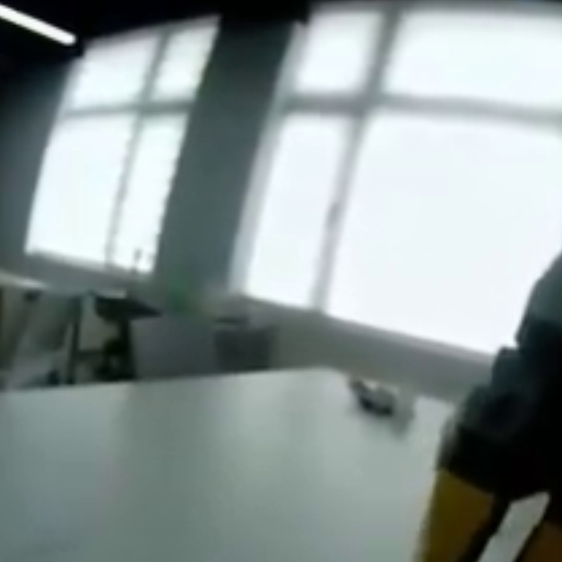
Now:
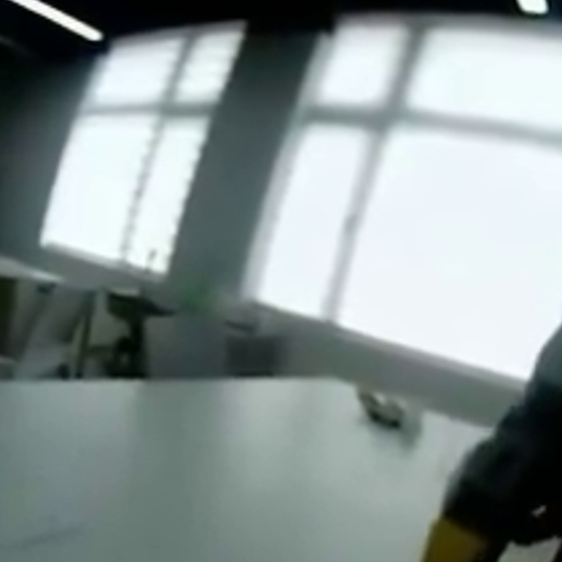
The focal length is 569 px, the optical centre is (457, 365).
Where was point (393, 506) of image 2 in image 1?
[388, 493]
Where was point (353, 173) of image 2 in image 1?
[334, 161]
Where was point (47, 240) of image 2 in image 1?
[31, 247]
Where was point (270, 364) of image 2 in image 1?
[261, 357]
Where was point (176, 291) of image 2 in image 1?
[162, 290]
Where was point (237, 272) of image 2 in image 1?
[224, 267]
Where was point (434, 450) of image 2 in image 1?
[426, 434]
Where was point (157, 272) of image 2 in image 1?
[143, 272]
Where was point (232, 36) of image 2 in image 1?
[206, 31]
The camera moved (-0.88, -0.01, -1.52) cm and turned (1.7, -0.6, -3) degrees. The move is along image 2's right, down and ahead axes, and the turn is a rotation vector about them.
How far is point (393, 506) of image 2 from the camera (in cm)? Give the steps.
Match in image 1: (388, 493)
Lens distortion: small
Without the rotation = (388, 493) rotated by (-1.7, 0.6, 3) degrees = (386, 507)
Shift in x = 386 − 393 = -7 px, too small to triangulate
Estimated depth ≈ 102.0 cm
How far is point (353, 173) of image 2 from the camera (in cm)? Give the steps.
Match in image 1: (334, 161)
Lens distortion: too large to triangulate
Estimated depth ≈ 275.3 cm
